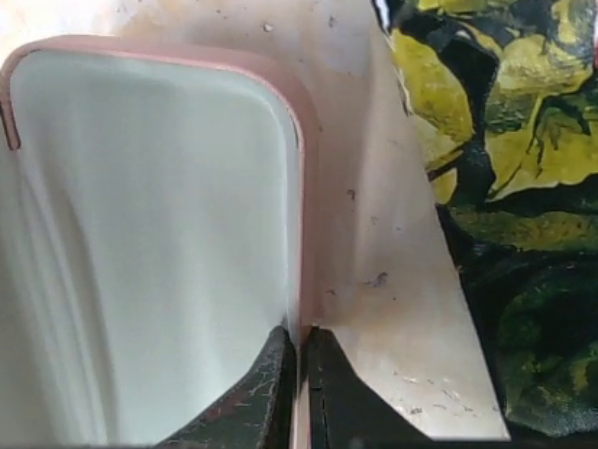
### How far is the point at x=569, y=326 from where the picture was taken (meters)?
0.102 meters

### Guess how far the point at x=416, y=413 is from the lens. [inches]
5.8 inches

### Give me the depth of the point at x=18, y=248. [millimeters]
151 millimeters

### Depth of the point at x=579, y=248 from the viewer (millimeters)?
97 millimeters

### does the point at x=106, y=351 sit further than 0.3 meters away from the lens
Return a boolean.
false

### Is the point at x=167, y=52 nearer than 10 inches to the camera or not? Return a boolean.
true

